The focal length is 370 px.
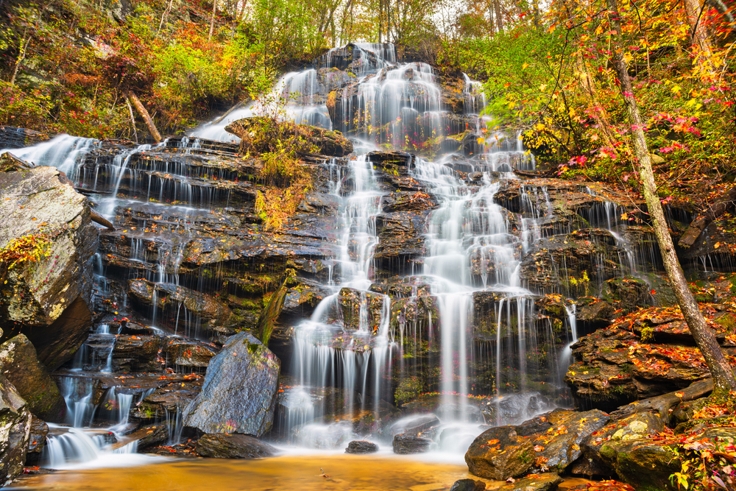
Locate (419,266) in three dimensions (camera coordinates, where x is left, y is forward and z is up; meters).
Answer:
(-1.52, 10.84, -0.62)

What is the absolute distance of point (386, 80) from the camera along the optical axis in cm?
2169

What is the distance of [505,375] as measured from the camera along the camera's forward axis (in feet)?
26.3

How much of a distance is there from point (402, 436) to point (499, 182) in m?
10.8

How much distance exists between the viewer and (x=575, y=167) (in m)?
13.6

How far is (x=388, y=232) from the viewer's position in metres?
12.3

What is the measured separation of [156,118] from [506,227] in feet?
59.4

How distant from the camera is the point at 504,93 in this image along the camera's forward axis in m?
14.5

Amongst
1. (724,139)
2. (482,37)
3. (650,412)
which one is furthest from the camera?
(482,37)

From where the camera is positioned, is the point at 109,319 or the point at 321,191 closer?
the point at 109,319

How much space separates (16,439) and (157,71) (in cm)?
1909

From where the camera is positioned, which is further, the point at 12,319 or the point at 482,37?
the point at 482,37

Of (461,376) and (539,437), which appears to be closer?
(539,437)

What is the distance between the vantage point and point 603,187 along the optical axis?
11.9 meters

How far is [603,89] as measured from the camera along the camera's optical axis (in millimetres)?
12547

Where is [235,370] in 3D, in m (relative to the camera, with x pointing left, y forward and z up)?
(2.59, 7.22, -2.44)

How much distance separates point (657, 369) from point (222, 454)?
6936 mm

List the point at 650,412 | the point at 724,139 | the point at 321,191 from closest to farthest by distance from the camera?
the point at 650,412
the point at 724,139
the point at 321,191

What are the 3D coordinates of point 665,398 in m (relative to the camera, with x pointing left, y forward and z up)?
(-4.13, 5.14, -2.12)

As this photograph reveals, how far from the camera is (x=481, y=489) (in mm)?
4371

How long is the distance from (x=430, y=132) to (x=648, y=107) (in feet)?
36.3

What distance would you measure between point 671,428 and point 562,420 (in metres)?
1.40

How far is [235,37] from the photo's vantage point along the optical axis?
2448 cm
